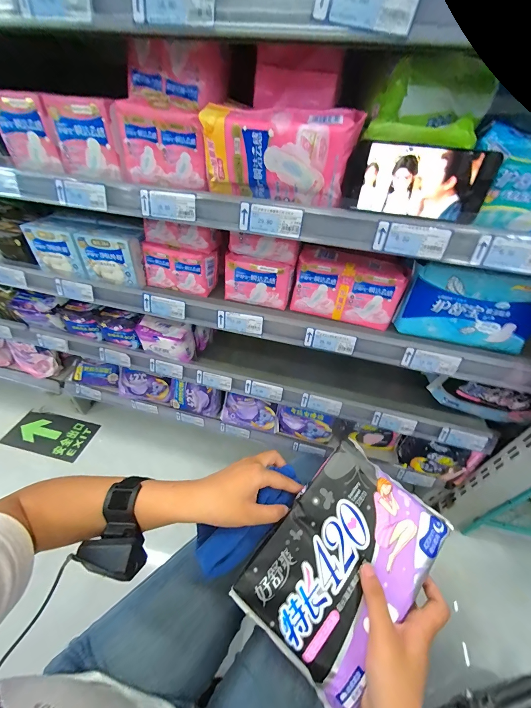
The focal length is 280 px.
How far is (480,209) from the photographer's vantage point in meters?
0.36

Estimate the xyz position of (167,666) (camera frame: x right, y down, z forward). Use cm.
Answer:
(-12.6, 40.4, 36.0)

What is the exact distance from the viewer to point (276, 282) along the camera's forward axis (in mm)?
540

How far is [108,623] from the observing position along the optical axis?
395mm

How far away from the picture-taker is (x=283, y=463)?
0.38m

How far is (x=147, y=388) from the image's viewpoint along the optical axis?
2.825 ft

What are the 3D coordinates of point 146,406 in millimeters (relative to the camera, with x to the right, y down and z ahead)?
(-385, 171, 905)

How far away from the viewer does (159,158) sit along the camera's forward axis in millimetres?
421

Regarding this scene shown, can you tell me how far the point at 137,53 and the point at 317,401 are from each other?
2.211 feet

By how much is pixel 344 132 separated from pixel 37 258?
666mm

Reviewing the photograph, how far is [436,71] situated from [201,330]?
2.034 ft

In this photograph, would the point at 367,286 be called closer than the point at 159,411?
Yes

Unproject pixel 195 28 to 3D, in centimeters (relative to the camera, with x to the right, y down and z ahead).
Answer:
(-7.5, -35.2, 30.2)

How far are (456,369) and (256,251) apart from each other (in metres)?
0.43

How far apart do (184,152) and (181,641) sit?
0.68 metres

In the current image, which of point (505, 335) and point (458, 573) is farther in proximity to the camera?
point (458, 573)

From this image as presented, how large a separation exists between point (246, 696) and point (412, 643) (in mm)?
250

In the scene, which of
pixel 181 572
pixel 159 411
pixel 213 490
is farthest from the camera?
pixel 159 411

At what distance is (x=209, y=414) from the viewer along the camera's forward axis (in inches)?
33.41

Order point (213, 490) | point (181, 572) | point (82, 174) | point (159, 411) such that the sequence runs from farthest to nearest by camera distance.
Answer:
point (159, 411), point (82, 174), point (181, 572), point (213, 490)

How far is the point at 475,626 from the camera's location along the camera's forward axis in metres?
0.77

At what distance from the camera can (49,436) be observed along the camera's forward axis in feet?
3.33

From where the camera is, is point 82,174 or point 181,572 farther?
point 82,174
